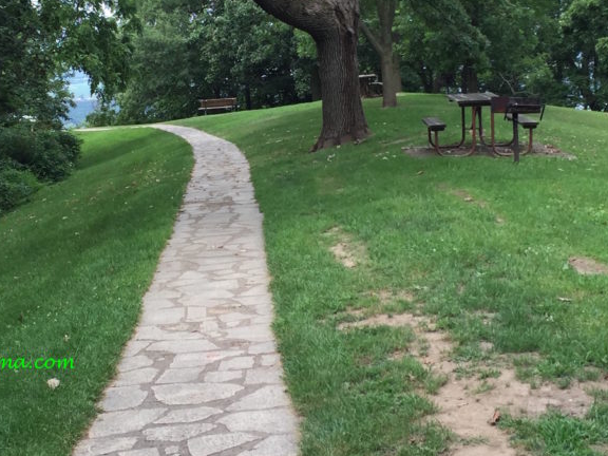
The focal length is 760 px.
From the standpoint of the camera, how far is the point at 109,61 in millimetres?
24672

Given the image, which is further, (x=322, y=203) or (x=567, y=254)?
(x=322, y=203)

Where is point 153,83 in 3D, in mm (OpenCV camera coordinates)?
(-9978, -9560, 49321)

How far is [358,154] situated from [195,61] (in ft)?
120

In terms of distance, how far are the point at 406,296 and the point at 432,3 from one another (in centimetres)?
1407

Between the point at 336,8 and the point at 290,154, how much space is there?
3148 millimetres

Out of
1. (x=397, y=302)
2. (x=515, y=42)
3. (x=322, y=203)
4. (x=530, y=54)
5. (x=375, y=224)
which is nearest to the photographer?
(x=397, y=302)

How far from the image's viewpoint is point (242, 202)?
39.7 ft

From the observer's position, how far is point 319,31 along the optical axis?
47.7ft

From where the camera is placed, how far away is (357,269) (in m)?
7.39

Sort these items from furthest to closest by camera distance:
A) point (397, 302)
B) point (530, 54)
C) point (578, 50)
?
point (578, 50)
point (530, 54)
point (397, 302)

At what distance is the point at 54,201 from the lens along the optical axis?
1607 centimetres

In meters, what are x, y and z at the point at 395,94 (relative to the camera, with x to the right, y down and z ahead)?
(2.77, -4.09, 23.20)

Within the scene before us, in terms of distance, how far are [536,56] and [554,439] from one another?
3699 cm

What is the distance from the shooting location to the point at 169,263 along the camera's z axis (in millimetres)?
8511

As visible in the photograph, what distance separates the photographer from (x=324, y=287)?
690cm

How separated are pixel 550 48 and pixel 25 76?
31.9m

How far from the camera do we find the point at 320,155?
14.7 meters

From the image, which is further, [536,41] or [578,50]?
[578,50]

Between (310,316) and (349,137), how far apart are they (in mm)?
9725

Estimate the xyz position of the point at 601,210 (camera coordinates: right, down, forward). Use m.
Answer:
(3.39, -0.21, 8.99)

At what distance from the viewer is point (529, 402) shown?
454 cm

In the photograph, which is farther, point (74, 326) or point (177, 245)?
point (177, 245)
